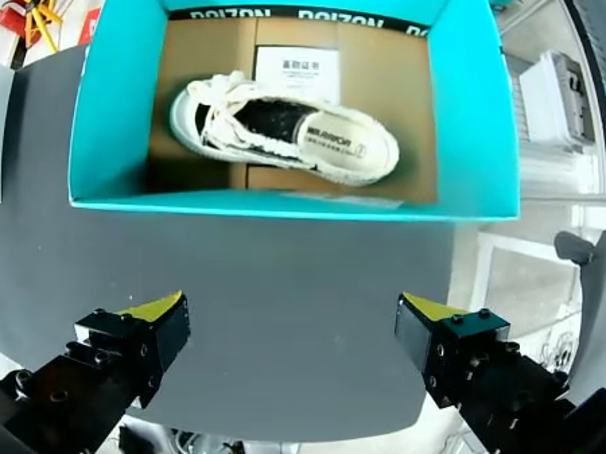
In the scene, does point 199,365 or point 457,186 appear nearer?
point 457,186

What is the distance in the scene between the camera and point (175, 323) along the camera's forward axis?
10.0cm

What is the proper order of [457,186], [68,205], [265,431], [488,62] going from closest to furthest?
1. [488,62]
2. [457,186]
3. [68,205]
4. [265,431]

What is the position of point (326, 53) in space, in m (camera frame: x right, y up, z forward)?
(0.033, 0.226, 0.322)

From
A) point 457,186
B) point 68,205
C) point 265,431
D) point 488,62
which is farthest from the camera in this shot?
point 265,431

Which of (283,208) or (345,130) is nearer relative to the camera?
(283,208)

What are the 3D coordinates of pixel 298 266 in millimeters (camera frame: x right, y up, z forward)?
(-6, -49, 355)

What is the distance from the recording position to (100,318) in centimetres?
7.0

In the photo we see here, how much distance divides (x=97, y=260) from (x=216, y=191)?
232mm

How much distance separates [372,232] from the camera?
0.354m

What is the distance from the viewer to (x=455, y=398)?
66mm

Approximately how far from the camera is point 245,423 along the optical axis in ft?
1.252

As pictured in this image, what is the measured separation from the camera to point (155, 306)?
9.7cm

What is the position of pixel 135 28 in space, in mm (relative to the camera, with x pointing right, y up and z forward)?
(-197, 227, 229)

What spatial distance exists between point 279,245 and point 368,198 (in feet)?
0.403

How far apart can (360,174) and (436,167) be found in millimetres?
132

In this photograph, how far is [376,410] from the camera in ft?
1.275

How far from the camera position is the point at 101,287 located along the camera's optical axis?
34.8 cm

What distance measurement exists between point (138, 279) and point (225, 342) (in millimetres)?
151

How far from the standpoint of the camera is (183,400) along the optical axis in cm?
37.3

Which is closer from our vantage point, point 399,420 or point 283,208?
point 283,208

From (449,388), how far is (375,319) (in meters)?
0.310

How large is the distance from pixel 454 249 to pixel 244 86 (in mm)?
342
